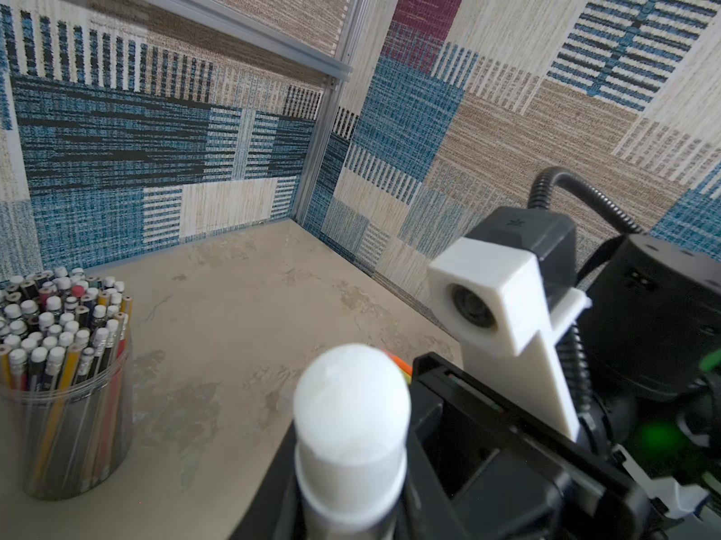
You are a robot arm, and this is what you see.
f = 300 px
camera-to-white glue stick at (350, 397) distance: 2.3 inches.
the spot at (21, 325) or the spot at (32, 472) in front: The spot at (21, 325).
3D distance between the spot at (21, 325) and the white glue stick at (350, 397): 10.1 inches.
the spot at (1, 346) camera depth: 6.9 inches.
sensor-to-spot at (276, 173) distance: 29.6 inches.
